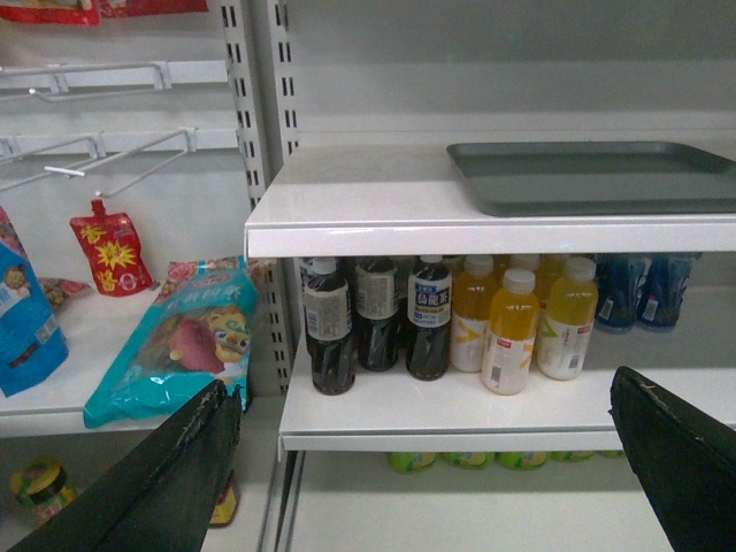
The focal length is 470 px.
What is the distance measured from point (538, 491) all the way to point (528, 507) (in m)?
0.041

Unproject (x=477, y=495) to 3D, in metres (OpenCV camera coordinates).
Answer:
(0.184, 0.383, 0.828)

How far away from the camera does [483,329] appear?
672 millimetres

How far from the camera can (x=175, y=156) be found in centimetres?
77.5

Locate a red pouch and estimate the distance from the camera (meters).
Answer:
(110,247), 0.804 meters

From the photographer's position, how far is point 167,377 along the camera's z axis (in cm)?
58.4

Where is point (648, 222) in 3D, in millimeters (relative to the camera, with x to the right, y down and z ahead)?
(281, -62, 474)

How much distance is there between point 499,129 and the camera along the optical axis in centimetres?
77.5

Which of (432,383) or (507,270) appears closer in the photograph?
(507,270)

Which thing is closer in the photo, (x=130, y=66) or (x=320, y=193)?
(x=320, y=193)

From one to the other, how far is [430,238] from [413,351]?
0.265 m

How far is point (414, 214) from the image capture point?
1.631ft

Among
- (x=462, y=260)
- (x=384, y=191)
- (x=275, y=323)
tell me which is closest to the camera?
(x=384, y=191)

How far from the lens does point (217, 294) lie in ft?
2.443

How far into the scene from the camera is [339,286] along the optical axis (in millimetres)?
616

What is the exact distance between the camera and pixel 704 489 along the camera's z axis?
0.248ft

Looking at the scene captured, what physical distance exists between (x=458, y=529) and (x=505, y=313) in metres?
0.408

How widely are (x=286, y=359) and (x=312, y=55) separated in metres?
0.607
